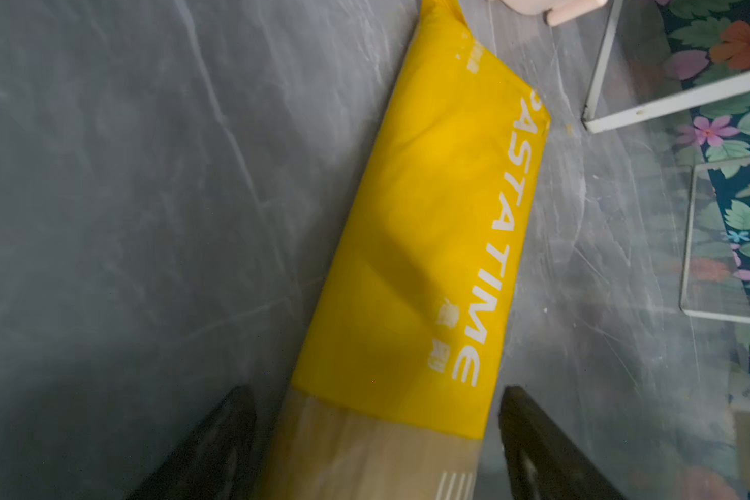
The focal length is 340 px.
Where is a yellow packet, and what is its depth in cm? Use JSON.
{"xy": [401, 353], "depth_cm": 10.4}
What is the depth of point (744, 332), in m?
0.650
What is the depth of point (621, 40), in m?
0.317
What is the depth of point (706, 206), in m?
0.503
